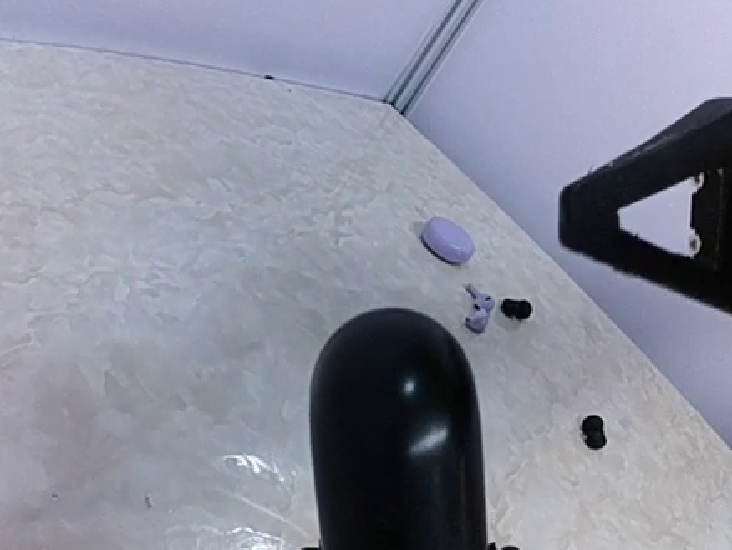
<question>Camera-to-point at (403, 57) range?</question>
<answer>around 0.807 metres</answer>
<question>the depth at the point at (74, 472)?</question>
<answer>around 0.200 metres</answer>
<question>Where along the depth axis is the point at (169, 228), counting from the camera?</question>
<answer>around 0.345 metres</answer>
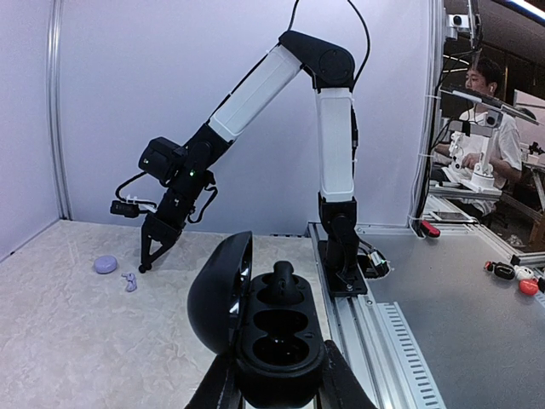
<question>Camera-to-point at (37, 269) range?</question>
<answer>around 0.483 metres</answer>
<question>the depth at the point at (397, 111)?</question>
<answer>around 0.685 metres</answer>
<question>Where along the depth axis is the point at (388, 347), counting from the camera?</question>
<answer>around 0.376 metres</answer>
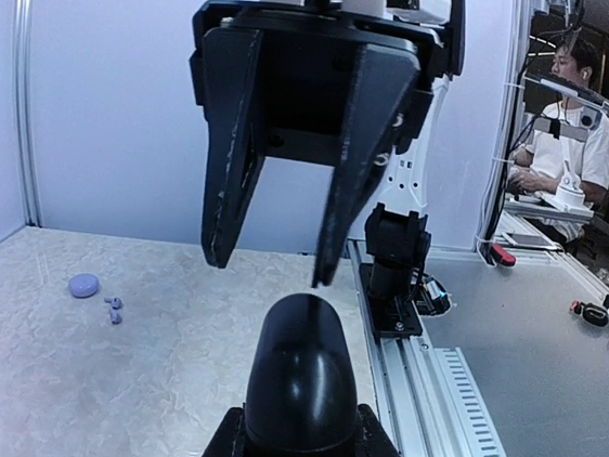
<question>Camera-to-point at (296, 193) range?</question>
<answer>around 0.732 metres</answer>
<question>the depth at the point at (423, 369)?</question>
<answer>around 0.431 metres</answer>
<question>Where along the depth axis is the point at (496, 21), counting from the camera?</question>
<answer>around 0.606 metres</answer>
